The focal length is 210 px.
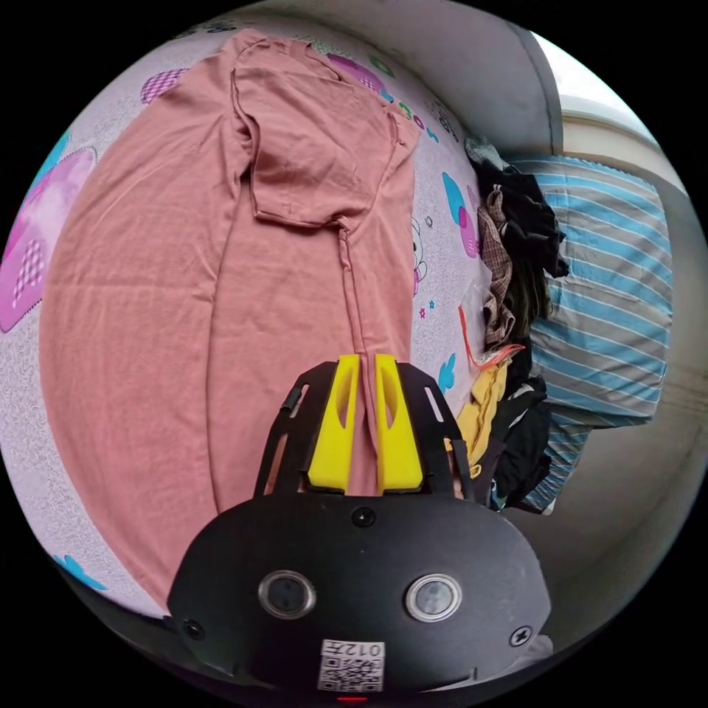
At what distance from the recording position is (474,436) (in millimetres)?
475

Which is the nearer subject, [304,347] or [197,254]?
[197,254]

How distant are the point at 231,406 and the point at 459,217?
1.777 ft

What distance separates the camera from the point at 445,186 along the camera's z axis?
32.3cm

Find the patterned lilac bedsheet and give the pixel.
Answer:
(22,413)

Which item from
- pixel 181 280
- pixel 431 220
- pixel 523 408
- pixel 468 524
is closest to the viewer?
pixel 468 524

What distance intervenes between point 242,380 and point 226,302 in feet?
0.185

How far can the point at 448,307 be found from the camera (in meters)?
0.349

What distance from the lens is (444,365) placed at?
36.4cm

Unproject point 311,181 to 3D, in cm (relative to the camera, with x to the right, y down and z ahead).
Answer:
(-3.9, -14.7, 13.2)

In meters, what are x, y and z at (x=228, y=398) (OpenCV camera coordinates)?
(-0.093, 0.028, 0.130)

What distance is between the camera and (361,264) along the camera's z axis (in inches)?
7.47

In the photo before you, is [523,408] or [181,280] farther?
[523,408]

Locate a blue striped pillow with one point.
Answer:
(612,287)

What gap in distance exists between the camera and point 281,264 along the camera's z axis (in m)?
0.147

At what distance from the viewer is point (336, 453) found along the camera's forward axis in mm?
70

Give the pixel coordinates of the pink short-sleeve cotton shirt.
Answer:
[147,294]

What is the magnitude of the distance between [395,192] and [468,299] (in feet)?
1.013

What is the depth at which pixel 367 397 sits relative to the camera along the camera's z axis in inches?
8.60

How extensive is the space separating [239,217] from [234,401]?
5.38 inches
